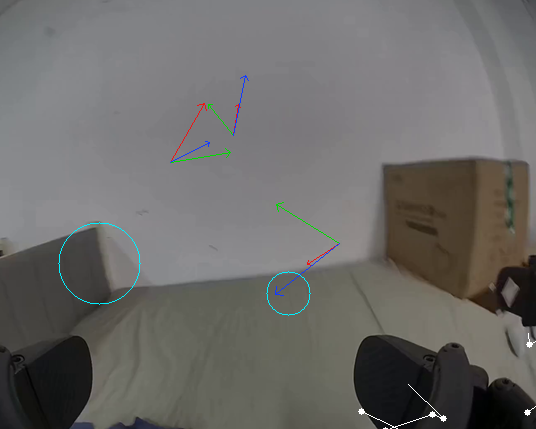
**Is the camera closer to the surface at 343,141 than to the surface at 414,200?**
no

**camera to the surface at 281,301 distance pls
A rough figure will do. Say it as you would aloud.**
eight hundred thirty-four millimetres

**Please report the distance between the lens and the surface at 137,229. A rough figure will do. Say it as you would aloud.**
one thousand fifty-two millimetres

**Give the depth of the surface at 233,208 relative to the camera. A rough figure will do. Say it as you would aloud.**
one thousand one hundred nine millimetres

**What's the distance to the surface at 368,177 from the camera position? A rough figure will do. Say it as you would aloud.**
one thousand one hundred eighty-five millimetres

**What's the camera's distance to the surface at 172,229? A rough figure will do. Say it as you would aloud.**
one thousand eighty millimetres

